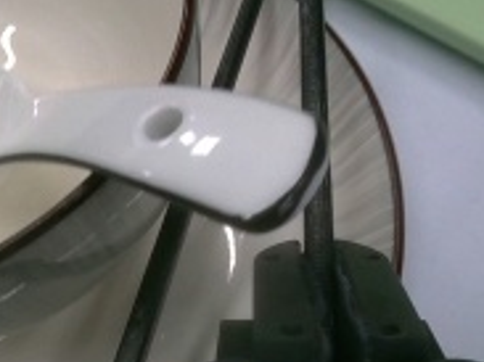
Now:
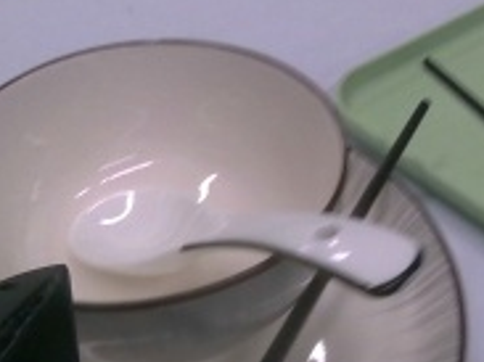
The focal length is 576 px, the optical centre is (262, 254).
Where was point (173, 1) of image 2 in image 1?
out of view
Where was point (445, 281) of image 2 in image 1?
[367, 118]
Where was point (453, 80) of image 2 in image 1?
out of view
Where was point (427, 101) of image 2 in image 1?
out of view
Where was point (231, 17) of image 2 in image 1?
out of view
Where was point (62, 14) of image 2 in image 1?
out of view
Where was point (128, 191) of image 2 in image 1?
out of view
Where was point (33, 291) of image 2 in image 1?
on the gripper
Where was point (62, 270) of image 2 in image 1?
on the gripper
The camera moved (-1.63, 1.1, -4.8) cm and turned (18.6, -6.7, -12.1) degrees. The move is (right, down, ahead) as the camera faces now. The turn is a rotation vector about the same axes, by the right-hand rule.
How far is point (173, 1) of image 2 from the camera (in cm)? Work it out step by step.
Same point in image 1: out of view, so can't triangulate
Depth ≈ 36.5 cm
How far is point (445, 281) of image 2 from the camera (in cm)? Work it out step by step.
Same point in image 1: (367, 118)
Lens distortion: small
Without the rotation = (367, 118) rotated by (-18.6, 6.7, 12.1) degrees = (443, 338)
Parallax in y = 338 - 281 = 57 px
Pixels from centre = 338 - 254 = 84 px
Depth = (focal length × move down - pixels from centre × move ahead) / parallax = (576 × 1.1 - 84 × (-4.8)) / 57 = (633.6 - (-403.2)) / 57 = 1036.8 / 57 = 18.2 cm
